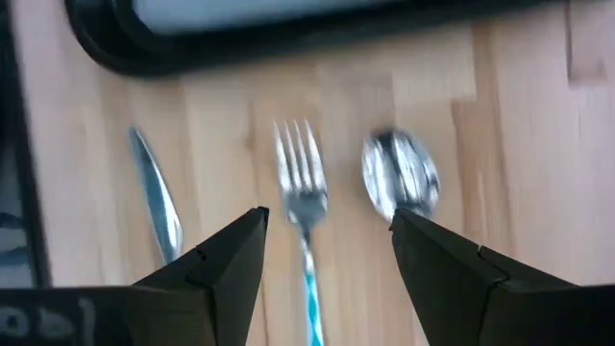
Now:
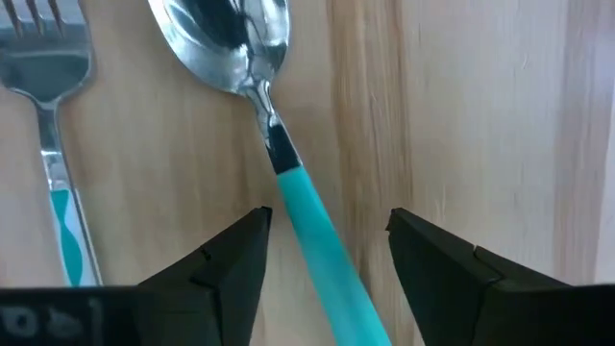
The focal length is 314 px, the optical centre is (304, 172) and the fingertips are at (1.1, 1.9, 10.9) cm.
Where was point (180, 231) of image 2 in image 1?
[366, 299]
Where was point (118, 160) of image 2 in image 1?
[335, 259]
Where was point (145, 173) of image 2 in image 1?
[349, 266]
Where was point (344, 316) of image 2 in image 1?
out of view
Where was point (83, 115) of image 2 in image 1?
[321, 235]
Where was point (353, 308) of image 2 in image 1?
out of view
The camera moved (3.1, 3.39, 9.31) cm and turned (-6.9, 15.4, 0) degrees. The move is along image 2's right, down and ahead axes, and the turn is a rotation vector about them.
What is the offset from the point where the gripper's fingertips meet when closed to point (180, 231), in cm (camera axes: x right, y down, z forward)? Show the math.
Match in image 1: (366, 299)
Lens distortion: small
Without the rotation = (366, 299) rotated by (6.9, -15.4, 0) degrees = (280, 255)
Parallax in x = 280 − 180 = 100 px
Pixels from centre = 280 − 304 = -24 px
Depth = (focal length × move right − pixels from centre × move ahead) ÷ parallax = (314 × 3.1 − (-24) × 9.31) ÷ 100 = (973.4 − (-223.44)) ÷ 100 = 1196.84 ÷ 100 = 12.0 cm
Right of the camera = (x − centre x) × depth ÷ focal length = (180 − 304) × 12.0 ÷ 314 = -4.7 cm
Down from the camera = (y − centre y) × depth ÷ focal length = (231 − 172) × 12.0 ÷ 314 = 2.3 cm
From the fingertips = (right, down, depth) − fingertips = (-4.7, 2.3, 12.0) − (1.1, 1.9, 10.9) = (-5.8, 0.4, 1.1) cm
Would closing now pinch that exact spot? no
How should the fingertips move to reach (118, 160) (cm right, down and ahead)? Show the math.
Match in image 1: (335, 259)
Lens distortion: small
Without the rotation = (335, 259) rotated by (6.9, -15.4, 0) degrees = (250, 220)
Parallax in x = 250 − 118 = 132 px
Pixels from centre = 250 − 304 = -54 px
Depth = (focal length × move right − pixels from centre × move ahead) ÷ parallax = (314 × 3.1 − (-54) × 9.31) ÷ 132 = (973.4 − (-502.74)) ÷ 132 = 1476.14 ÷ 132 = 11.2 cm
Right of the camera = (x − centre x) × depth ÷ focal length = (118 − 304) × 11.2 ÷ 314 = -6.6 cm
Down from the camera = (y − centre y) × depth ÷ focal length = (160 − 172) × 11.2 ÷ 314 = -0.4 cm
From the fingertips = (right, down, depth) − fingertips = (-6.6, -0.4, 11.2) − (1.1, 1.9, 10.9) = (-7.7, -2.3, 0.3) cm
Would closing now pinch that exact spot? no
